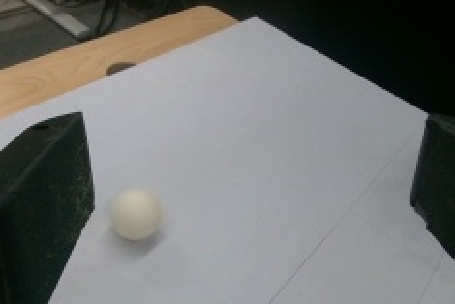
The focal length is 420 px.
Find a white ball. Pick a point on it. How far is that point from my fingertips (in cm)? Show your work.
Where the fingertips would meet: at (244, 156), depth ~ 10.8 cm
White ball: at (136, 206), depth ~ 31.8 cm
Ahead = object depth - fingertip depth = 31.8 - 10.8 = 21.0 cm
Right of the fingertips ~ -7.2 cm
Down from the fingertips ~ 2.9 cm
Distance = sqrt(ahead**2 + right**2 + down**2) = sqrt(21.0**2 + (-7.2)**2 + 2.9**2) = 22.4 cm
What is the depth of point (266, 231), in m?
0.37
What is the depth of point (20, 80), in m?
0.48
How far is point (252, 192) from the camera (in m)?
0.40
